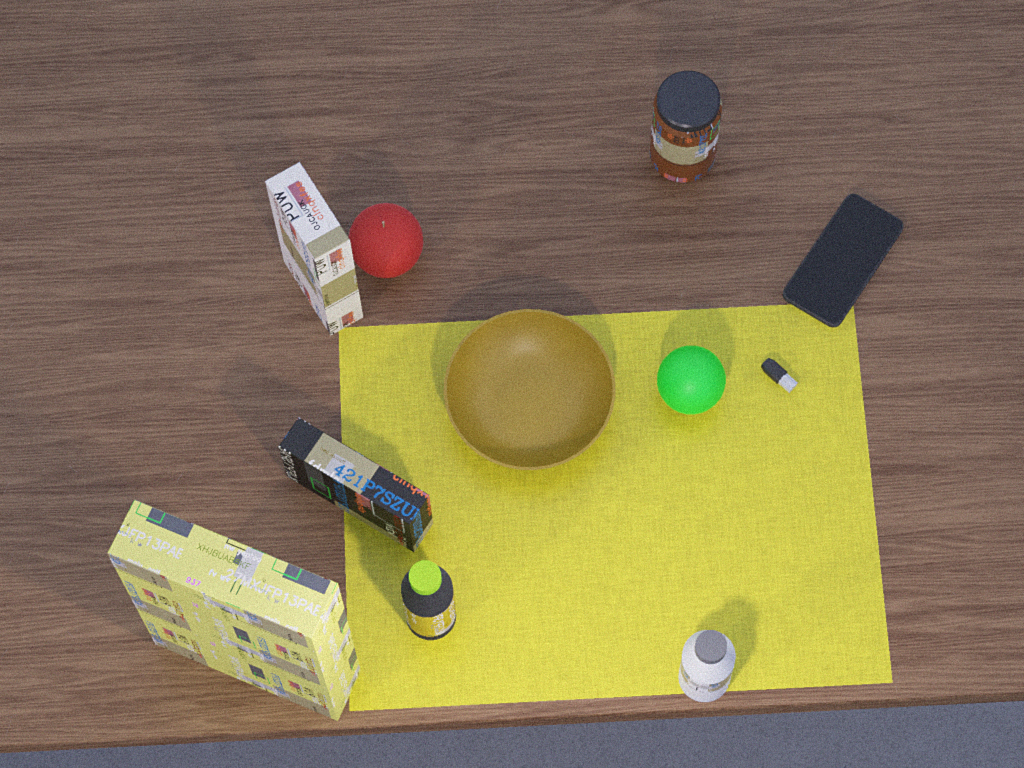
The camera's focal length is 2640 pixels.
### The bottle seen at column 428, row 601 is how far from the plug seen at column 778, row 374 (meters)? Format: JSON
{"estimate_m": 0.45}

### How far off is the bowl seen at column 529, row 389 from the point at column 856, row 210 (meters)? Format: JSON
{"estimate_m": 0.39}

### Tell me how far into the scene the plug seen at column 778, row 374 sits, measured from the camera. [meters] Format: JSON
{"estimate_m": 2.67}

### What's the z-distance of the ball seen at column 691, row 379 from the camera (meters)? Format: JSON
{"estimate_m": 2.61}

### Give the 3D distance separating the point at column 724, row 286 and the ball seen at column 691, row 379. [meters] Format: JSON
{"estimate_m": 0.15}

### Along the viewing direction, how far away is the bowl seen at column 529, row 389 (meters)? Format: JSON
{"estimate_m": 2.68}

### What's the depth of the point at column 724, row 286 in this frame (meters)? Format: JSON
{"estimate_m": 2.72}

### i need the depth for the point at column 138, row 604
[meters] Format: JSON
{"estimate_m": 2.45}

